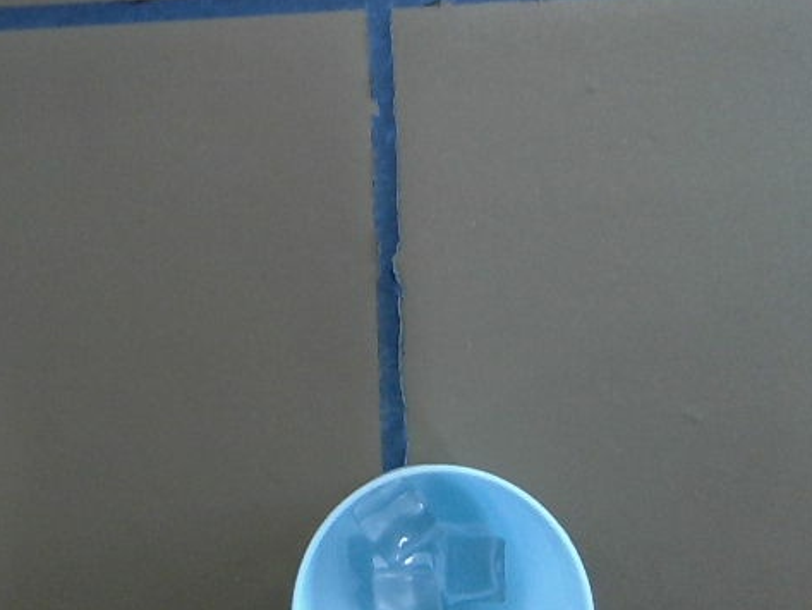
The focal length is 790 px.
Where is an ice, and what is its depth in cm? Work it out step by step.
Location: (406, 591)
Endpoints: (373, 599), (439, 592)
Size in pixels = sqrt((439 - 373)**2 + (599 - 592)**2) = 66 px
Actual size ~ 2.3 cm
Depth = focal length * actual size / size in pixels = 790 * 2.3 / 66 = 27.5 cm
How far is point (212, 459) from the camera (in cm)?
29.1
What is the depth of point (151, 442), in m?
0.293
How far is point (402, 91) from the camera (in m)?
0.304
